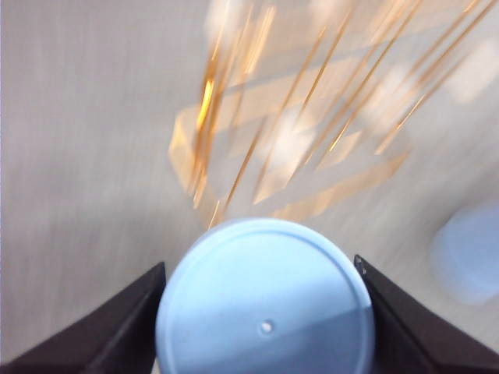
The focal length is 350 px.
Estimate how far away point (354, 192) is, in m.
0.402
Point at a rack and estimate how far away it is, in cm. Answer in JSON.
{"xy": [296, 132], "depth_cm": 42.0}
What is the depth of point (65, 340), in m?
0.077
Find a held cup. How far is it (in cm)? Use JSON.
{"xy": [265, 301], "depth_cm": 9.5}
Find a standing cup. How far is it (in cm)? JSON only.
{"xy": [465, 252], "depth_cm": 36.3}
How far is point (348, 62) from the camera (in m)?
0.486
